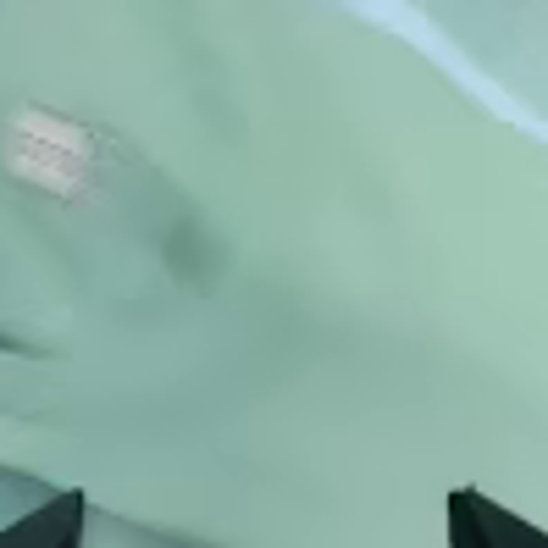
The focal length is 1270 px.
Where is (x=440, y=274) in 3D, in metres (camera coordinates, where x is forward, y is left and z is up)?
(0.443, -0.058, 0.000)

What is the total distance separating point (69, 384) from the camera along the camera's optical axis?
0.447 metres

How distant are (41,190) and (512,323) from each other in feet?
0.557

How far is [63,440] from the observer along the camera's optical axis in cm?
44.7

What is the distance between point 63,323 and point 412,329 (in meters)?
0.122

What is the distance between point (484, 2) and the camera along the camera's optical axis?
0.458 m

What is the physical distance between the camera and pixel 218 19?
42.8cm

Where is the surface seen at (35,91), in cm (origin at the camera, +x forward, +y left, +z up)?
(43.7, 8.2, 6.3)

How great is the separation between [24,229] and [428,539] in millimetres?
180

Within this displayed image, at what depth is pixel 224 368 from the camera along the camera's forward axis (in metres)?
0.447

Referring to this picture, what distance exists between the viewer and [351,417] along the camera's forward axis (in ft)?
1.470

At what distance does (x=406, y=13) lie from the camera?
1.487ft

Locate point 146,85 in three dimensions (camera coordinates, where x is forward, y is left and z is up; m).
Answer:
(0.431, 0.043, 0.064)

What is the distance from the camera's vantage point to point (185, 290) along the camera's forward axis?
17.48 inches

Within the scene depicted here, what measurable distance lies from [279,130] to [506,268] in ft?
0.303

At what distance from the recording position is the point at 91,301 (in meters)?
0.443

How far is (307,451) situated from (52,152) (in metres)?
0.137
